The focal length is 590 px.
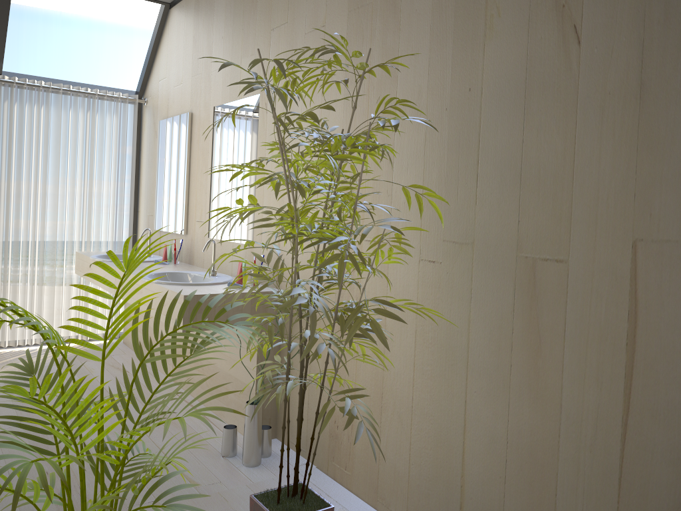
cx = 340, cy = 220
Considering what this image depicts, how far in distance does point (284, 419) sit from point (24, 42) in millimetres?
14425

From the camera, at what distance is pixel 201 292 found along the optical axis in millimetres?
2869

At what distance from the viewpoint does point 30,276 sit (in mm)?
4637

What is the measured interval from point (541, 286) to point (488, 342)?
28 centimetres

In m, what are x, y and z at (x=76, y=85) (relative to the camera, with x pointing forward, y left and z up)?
(4.86, 2.18, 1.11)

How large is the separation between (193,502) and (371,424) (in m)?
1.10

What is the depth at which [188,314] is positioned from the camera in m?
2.77

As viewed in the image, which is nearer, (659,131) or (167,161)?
(659,131)

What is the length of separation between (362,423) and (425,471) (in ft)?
2.13

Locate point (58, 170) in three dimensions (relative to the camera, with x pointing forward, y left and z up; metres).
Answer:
(4.67, 2.24, 0.39)

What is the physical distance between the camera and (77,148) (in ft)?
15.6

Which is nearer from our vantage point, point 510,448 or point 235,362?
point 510,448

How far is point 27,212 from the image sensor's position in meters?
4.58

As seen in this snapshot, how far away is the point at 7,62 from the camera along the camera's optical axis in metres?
13.3

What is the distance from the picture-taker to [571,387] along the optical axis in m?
1.69

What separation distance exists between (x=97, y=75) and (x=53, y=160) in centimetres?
1051

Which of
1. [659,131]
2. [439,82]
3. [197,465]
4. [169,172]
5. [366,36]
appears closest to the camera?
[659,131]

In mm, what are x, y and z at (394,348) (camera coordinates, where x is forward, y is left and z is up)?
(2329, -214, -507)

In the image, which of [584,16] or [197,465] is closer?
[584,16]

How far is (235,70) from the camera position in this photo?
3615 millimetres

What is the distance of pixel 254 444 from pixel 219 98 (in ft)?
7.07

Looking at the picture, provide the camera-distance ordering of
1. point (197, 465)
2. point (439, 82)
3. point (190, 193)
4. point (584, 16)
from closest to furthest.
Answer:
point (584, 16)
point (439, 82)
point (197, 465)
point (190, 193)

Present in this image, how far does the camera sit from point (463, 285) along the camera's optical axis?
2041 mm
